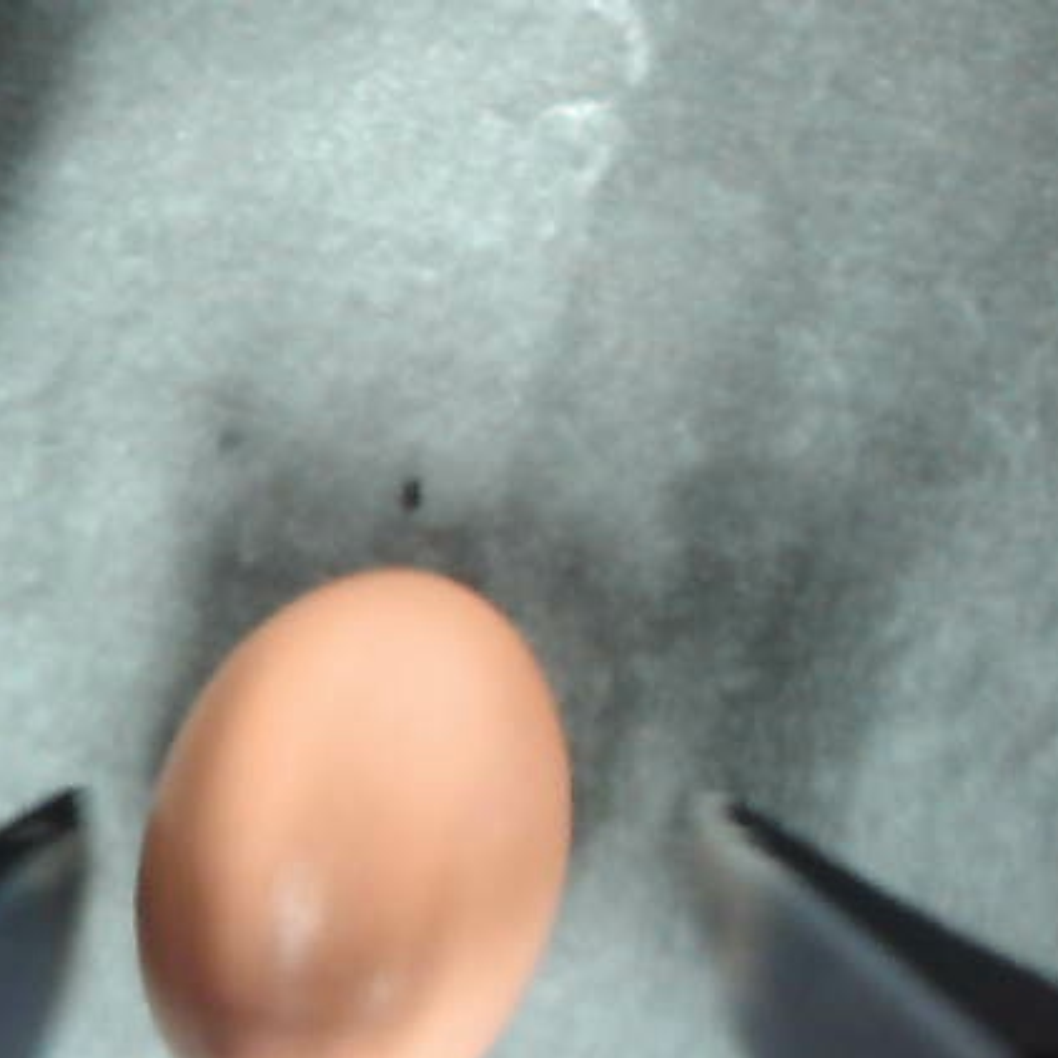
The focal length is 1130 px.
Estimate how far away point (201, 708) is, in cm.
12.0
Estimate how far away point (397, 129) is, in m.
0.14
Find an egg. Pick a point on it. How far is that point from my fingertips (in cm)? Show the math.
Where the fingertips would meet: pixel (392, 816), depth ≈ 13.4 cm
Egg: pixel (354, 858), depth ≈ 10.8 cm
Forward = object depth − fingertip depth = 10.8 − 13.4 = -2.6 cm
Right of the fingertips ≈ -0.4 cm
Down from the fingertips ≈ -0.1 cm
Straight-line distance = √(forward² + right² + down²) = √((-2.6)² + (-0.4)² + (-0.1)²) = 2.6 cm
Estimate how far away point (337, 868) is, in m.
0.11
